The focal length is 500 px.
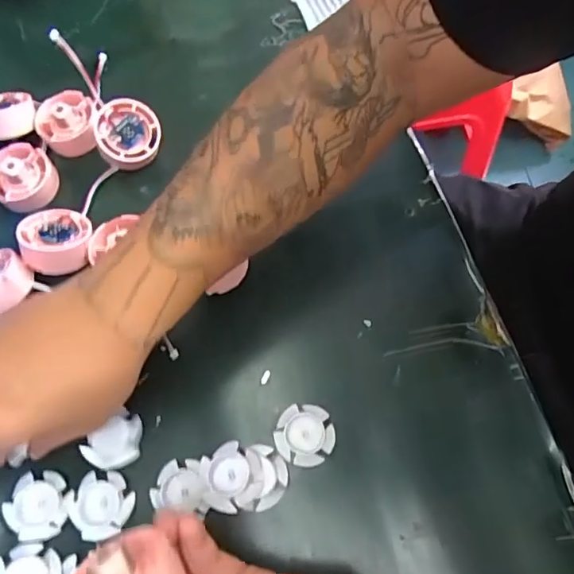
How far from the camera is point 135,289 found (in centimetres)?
27.6

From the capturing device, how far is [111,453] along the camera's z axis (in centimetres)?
34.5

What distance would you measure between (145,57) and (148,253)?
0.332 metres

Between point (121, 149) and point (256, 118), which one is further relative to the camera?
point (121, 149)

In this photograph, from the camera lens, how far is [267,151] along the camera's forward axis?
290mm

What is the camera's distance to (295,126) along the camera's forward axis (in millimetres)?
290

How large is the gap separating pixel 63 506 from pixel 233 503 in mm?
119

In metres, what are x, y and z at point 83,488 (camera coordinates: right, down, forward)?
(-0.136, 0.135, 0.336)

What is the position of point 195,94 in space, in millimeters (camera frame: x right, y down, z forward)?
(-86, -183, 477)

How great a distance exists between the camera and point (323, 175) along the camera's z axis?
0.311 meters

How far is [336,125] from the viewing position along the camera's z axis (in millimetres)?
297

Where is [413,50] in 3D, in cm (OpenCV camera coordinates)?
(7.2, -13.5, 28.7)

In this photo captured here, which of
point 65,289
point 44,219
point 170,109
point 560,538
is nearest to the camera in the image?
point 65,289

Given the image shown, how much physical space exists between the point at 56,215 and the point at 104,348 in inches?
7.33

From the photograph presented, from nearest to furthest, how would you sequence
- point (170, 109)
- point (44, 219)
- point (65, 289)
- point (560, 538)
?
1. point (65, 289)
2. point (560, 538)
3. point (44, 219)
4. point (170, 109)

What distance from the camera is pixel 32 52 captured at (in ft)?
1.745

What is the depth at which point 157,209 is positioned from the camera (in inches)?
11.59

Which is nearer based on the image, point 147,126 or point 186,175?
point 186,175

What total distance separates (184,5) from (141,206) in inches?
9.85

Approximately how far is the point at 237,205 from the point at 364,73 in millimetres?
108

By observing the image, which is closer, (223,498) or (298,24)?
(223,498)

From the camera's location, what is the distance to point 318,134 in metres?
0.296

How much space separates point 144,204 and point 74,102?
0.391 ft
